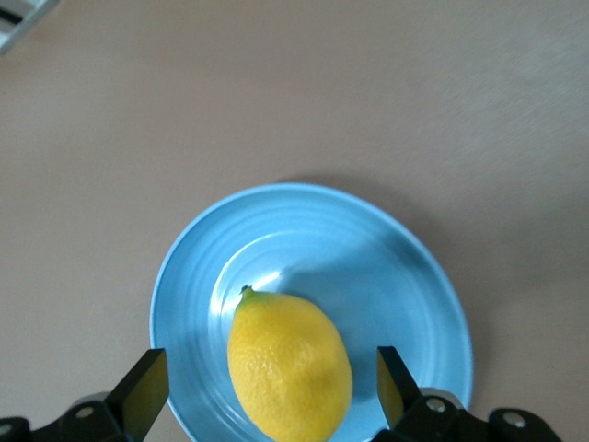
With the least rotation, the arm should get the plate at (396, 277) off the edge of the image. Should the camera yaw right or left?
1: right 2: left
2

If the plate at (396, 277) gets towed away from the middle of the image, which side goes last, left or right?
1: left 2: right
1

